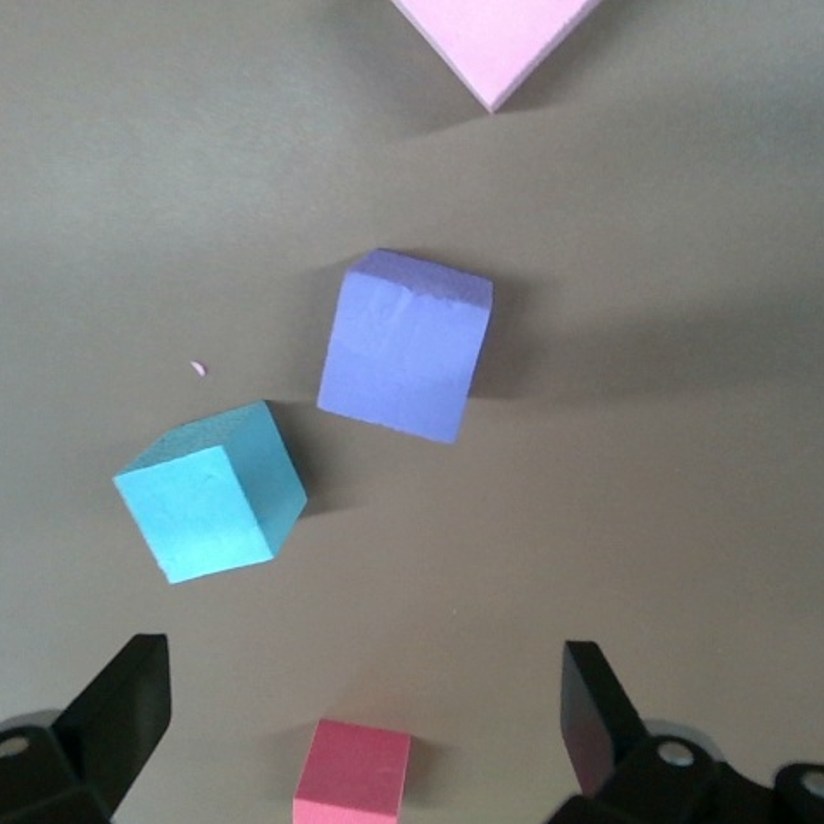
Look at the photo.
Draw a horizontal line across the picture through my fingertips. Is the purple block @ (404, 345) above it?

yes

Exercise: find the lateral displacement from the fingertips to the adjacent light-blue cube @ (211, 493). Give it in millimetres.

left 80 mm

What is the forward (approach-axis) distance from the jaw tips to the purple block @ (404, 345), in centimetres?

11.0 cm

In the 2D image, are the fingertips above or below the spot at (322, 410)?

below

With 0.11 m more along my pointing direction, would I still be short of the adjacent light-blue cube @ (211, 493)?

yes

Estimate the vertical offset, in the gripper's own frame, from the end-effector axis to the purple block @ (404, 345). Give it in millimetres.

up 83 mm

